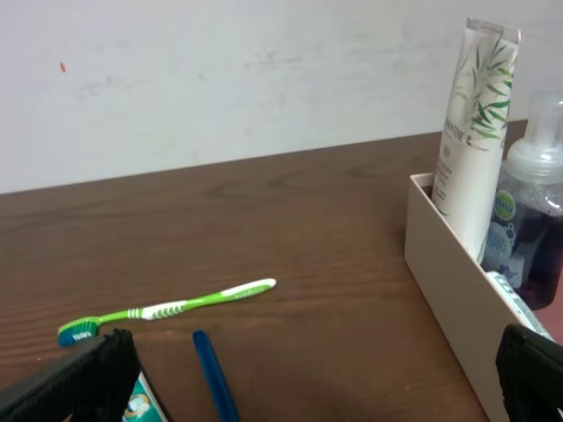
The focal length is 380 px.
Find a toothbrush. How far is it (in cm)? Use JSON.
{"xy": [82, 328], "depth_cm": 31.5}
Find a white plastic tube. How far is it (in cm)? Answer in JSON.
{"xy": [467, 168], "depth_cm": 26.2}
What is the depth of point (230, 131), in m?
0.586
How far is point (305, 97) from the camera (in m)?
0.580
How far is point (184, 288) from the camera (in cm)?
36.3
